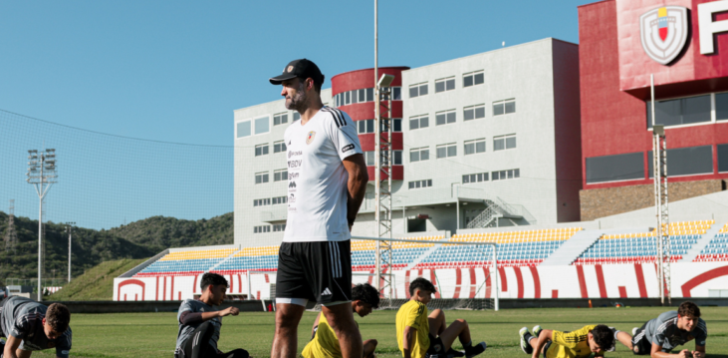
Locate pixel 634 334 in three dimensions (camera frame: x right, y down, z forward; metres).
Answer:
(2.78, 1.60, 8.68)

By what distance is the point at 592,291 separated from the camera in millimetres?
35838

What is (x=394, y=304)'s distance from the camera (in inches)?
1227

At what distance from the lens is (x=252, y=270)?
49.5m

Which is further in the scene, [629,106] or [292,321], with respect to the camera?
[629,106]

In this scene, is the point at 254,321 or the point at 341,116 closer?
the point at 341,116

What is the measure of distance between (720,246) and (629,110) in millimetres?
11990

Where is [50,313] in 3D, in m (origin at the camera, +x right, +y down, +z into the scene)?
(-2.27, 0.97, 5.87)

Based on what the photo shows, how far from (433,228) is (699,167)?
17.2m

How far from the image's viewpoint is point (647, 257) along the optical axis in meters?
36.6

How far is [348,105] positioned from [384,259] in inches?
750

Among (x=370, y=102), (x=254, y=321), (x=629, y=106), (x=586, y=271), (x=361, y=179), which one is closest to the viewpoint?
(x=361, y=179)

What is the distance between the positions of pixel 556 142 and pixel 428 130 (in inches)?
375

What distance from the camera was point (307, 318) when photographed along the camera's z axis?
22.1m

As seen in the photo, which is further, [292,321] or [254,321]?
[254,321]

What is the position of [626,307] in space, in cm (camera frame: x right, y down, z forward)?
(926, 454, 2980)

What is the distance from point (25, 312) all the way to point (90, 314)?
20734 mm

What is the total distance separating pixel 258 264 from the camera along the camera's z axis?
5098cm

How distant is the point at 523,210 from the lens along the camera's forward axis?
165 ft

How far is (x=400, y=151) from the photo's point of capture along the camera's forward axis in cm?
5773

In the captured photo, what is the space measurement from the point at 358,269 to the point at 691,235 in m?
15.1

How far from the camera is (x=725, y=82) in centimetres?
4101

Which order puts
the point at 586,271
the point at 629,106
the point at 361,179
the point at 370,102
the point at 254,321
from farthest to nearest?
the point at 370,102 → the point at 629,106 → the point at 586,271 → the point at 254,321 → the point at 361,179
